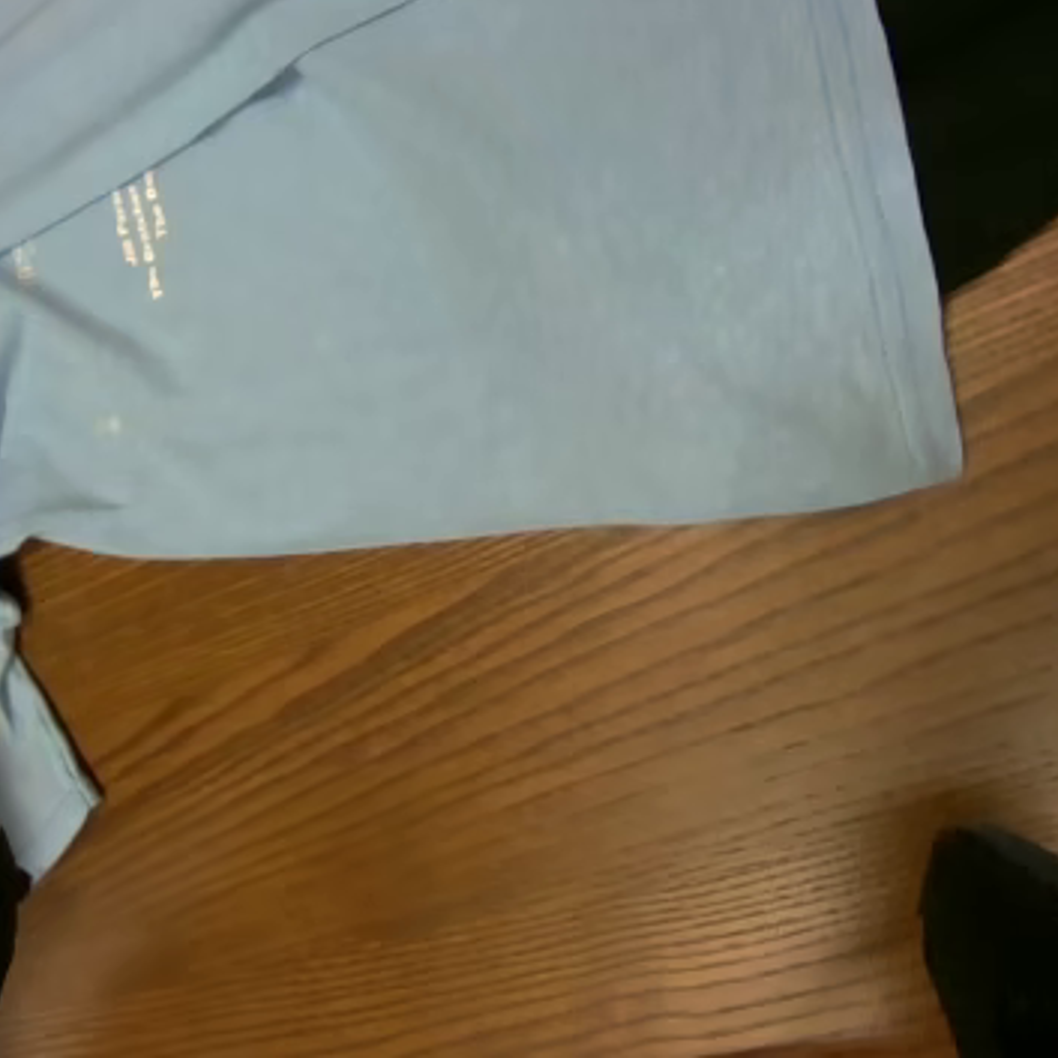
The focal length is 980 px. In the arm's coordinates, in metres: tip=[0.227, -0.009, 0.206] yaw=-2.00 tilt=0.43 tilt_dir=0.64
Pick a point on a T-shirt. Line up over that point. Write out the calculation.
T-shirt: pixel (514, 292)
Where the gripper would land: (737, 483)
Offset right in the image: about -0.072 m
Offset up in the image: about 0.055 m
Image right, in the arm's axes = (cos(yaw), sin(yaw)) = (cos(-2.00), sin(-2.00)) = (-0.416, -0.909)
Image up, in the arm's axes = (-sin(yaw), cos(yaw)) = (0.909, -0.416)
Move = offset right * image right + offset up * image up = -0.072 * (-0.416, -0.909) + 0.055 * (0.909, -0.416) = (0.080, 0.043) m
Goal = tip + move = (0.227, -0.009) + (0.080, 0.043) = (0.307, 0.034) m
Distance to move = sqrt(0.080^2 + 0.043^2) = 0.091 m
Lined up to begin with (within 0.02 m)? 0.091 >= 0.02, so no
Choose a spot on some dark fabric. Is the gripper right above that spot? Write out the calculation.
Dark fabric: pixel (1053, 67)
Where the gripper would land: (737, 483)
Offset right in the image: about 0.068 m
Offset up in the image: about 0.108 m
Image right, in the arm's axes = (cos(yaw), sin(yaw)) = (cos(-2.00), sin(-2.00)) = (-0.416, -0.909)
Image up, in the arm's axes = (-sin(yaw), cos(yaw)) = (0.909, -0.416)
Move = offset right * image right + offset up * image up = 0.068 * (-0.416, -0.909) + 0.108 * (0.909, -0.416) = (0.070, -0.107) m
Goal = tip + move = (0.227, -0.009) + (0.070, -0.107) = (0.297, -0.116) m
Distance to move = sqrt(0.070^2 + (-0.107)^2) = 0.128 m
Lined up (within 0.02 m)? 0.128 >= 0.02, so no
